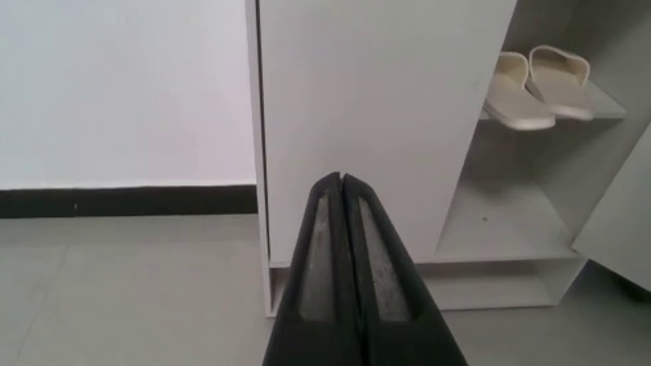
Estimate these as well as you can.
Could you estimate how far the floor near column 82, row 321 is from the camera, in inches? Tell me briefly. 28.9 inches or so.
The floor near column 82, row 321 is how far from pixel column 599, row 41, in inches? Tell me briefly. 38.8 inches or so.
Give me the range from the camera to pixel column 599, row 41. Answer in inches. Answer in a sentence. It's 27.8 inches away.
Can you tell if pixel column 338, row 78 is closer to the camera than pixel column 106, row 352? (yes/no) Yes.
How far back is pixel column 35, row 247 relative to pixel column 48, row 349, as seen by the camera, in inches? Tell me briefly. Estimated 5.9 inches.
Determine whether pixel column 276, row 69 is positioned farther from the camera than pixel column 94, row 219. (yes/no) No.
